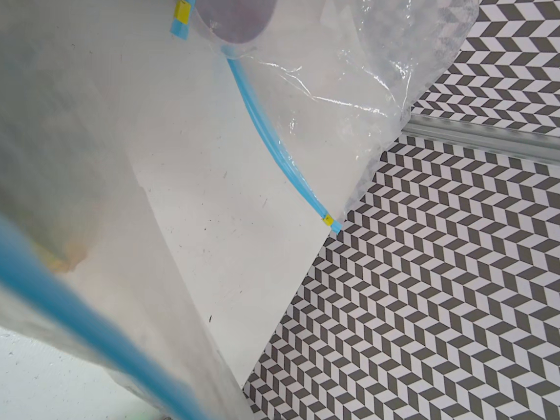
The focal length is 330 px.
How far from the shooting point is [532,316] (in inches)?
22.81

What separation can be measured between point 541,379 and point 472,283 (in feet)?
0.52

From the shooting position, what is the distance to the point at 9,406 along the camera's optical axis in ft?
1.03

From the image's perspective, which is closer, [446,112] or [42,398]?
[42,398]

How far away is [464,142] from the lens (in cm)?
71.4

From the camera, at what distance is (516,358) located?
566 mm

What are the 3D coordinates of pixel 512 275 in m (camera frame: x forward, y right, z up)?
(0.612, 0.386, -0.108)

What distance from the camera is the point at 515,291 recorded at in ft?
1.98

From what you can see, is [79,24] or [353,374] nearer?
[79,24]

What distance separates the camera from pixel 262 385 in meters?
0.74

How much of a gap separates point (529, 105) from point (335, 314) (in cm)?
47.5

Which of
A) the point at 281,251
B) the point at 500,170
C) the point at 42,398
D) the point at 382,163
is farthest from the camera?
the point at 382,163

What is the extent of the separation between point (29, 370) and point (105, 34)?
0.34 meters

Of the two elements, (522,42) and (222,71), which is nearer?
(222,71)

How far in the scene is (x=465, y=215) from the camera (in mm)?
683

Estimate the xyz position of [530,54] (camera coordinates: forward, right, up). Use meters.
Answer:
(0.524, 0.335, 0.197)

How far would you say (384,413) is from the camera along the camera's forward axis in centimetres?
61.3

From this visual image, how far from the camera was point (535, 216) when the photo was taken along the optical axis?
0.63 metres

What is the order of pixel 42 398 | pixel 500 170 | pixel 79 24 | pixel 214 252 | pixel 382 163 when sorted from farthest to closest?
1. pixel 382 163
2. pixel 500 170
3. pixel 214 252
4. pixel 42 398
5. pixel 79 24

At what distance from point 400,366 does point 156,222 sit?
0.52 metres

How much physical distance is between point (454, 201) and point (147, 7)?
62.5cm

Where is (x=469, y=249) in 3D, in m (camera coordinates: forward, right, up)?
(0.656, 0.341, -0.072)

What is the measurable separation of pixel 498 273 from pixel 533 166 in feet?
0.63
